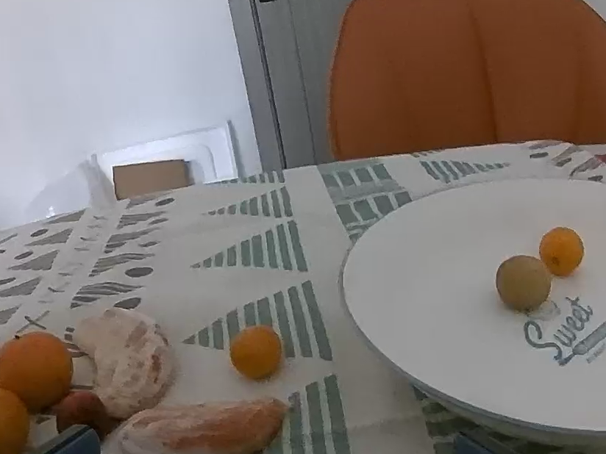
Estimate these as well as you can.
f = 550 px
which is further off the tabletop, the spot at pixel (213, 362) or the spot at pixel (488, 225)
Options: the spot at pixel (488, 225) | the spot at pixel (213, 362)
the spot at pixel (488, 225)
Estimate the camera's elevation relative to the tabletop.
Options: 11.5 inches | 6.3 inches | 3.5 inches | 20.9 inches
6.3 inches
